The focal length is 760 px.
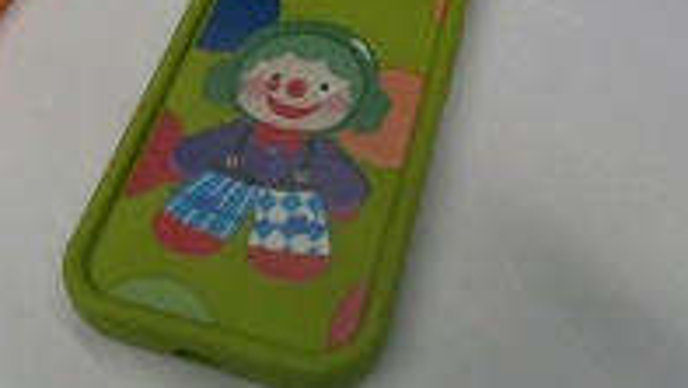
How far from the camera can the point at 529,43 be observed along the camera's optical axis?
8.58 inches

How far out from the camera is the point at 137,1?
230 mm

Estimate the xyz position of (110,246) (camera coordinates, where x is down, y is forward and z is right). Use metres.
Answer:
(0.012, 0.174, -0.055)

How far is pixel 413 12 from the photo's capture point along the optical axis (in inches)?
8.29

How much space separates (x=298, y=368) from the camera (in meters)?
0.159

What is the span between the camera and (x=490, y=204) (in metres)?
0.191

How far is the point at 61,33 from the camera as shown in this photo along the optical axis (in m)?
0.224

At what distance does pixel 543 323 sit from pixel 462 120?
0.058 metres

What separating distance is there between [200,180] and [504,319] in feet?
0.255

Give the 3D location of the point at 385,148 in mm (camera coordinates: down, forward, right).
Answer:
(-11, 187, 10)

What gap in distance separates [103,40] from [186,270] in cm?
9.0

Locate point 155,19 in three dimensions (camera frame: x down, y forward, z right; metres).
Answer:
(-0.053, 0.226, -0.058)

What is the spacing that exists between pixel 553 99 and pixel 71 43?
0.139 meters

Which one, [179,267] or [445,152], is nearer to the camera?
[179,267]

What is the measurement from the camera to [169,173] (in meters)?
0.184

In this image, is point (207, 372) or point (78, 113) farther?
point (78, 113)

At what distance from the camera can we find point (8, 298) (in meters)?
0.179

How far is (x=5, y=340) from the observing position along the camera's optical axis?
17.3 cm

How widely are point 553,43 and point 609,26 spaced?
0.017 metres

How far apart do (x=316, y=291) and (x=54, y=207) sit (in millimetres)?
75

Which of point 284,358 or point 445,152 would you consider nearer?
point 284,358
